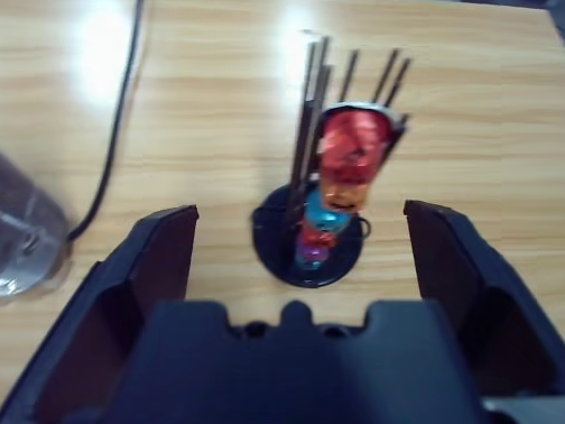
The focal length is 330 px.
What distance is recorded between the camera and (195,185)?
34.3cm

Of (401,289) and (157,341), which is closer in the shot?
(157,341)

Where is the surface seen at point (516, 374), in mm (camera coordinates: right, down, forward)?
(48, 33, 65)

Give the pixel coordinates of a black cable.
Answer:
[118,118]

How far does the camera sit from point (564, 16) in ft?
5.40

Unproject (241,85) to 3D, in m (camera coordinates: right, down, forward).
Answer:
(-0.048, -0.147, 0.397)

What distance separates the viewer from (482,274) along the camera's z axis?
0.245ft

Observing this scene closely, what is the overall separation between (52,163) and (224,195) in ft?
0.57

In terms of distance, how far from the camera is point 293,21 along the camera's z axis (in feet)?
1.46

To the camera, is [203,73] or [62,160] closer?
[62,160]

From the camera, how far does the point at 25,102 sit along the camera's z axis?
1.209 ft

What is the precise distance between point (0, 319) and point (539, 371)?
14.44 inches

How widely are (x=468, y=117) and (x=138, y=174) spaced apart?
384mm

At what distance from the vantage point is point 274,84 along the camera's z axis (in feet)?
1.31

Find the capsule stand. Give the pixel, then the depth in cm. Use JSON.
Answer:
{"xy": [315, 242], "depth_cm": 23.2}

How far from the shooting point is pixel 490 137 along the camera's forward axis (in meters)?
0.39

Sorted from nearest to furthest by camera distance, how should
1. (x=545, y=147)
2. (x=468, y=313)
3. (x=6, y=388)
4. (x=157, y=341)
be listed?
(x=157, y=341), (x=468, y=313), (x=6, y=388), (x=545, y=147)

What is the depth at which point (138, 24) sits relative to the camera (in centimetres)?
41.5

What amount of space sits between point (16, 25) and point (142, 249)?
1.617 ft
